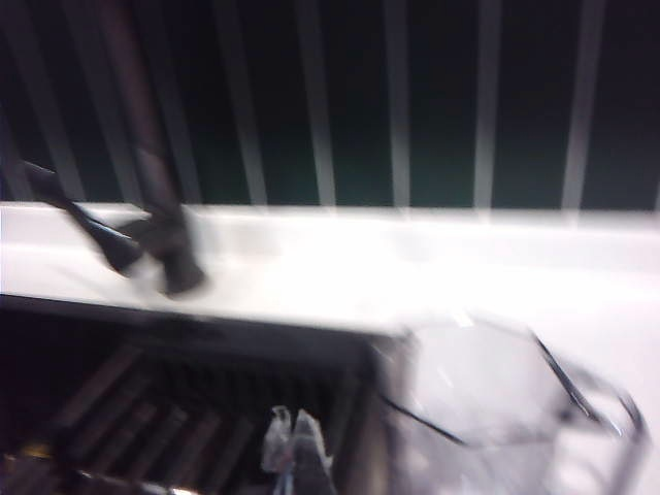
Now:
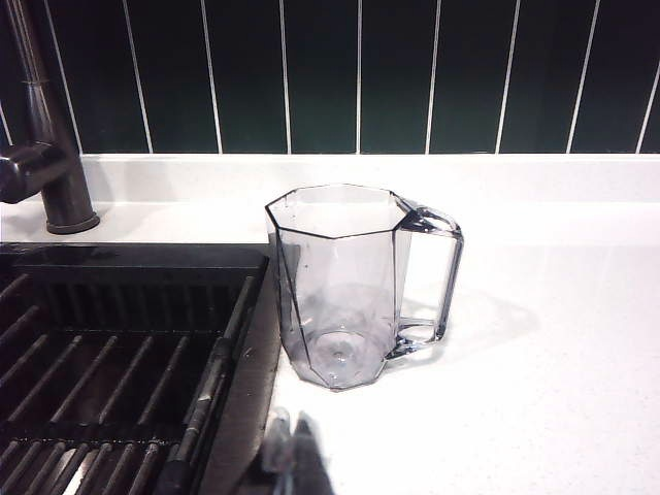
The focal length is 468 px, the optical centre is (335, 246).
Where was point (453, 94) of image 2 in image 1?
[605, 151]
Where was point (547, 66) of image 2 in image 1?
out of view
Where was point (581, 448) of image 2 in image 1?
out of view
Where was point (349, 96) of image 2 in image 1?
[472, 154]
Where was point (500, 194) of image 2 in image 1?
out of view
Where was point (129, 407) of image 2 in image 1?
out of view
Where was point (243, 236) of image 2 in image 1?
[346, 312]
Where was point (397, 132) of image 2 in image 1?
[530, 194]
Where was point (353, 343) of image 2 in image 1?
out of view
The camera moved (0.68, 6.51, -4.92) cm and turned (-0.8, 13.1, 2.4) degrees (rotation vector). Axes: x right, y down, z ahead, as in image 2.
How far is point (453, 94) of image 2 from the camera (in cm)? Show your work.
Match in image 1: (605, 151)
Lens distortion: small
Corrected for the turn = (605, 151) rotated by (0.8, -13.1, -2.4) degrees = (474, 145)
Disparity in y = 145 - 94 = 51 px
Pixels from centre = 145 - 246 = -101 px
Depth = (focal length * move down - pixels from centre * move ahead) / disparity = (468 * 6.51 - (-101) * (-4.92)) / 51 = (3046.68 - 496.92) / 51 = 2549.76 / 51 = 50.0 cm
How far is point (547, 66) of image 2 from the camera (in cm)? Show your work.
Match in image 1: out of view, so can't triangulate
Depth by eye ~ 48.9 cm
